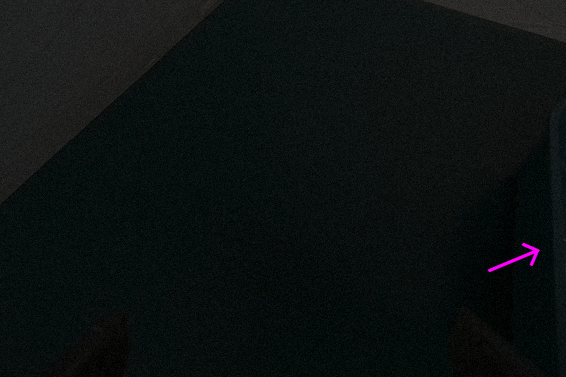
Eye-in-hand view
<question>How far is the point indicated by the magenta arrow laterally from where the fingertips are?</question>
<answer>15.2 centimetres right</answer>
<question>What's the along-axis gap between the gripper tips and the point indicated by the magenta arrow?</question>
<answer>8.4 centimetres</answer>
